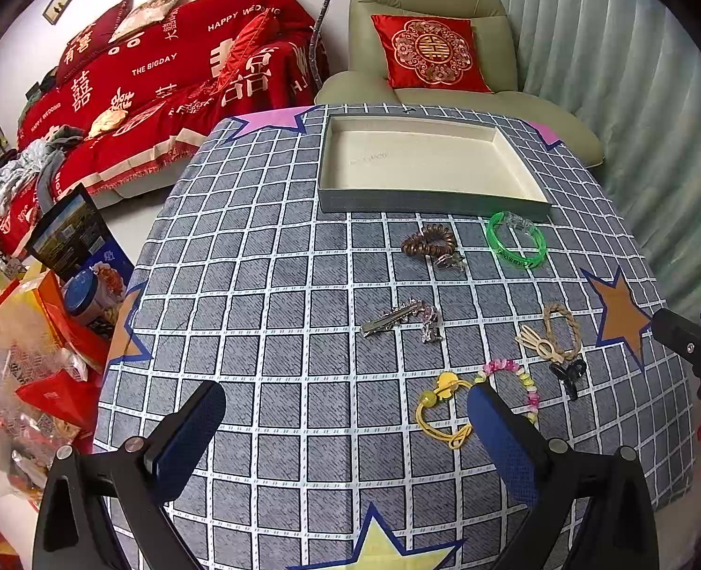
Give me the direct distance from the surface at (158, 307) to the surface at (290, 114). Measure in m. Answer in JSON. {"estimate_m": 0.445}
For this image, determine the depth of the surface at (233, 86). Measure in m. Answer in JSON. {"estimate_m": 0.732}
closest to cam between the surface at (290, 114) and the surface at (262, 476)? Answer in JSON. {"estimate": "surface at (262, 476)"}
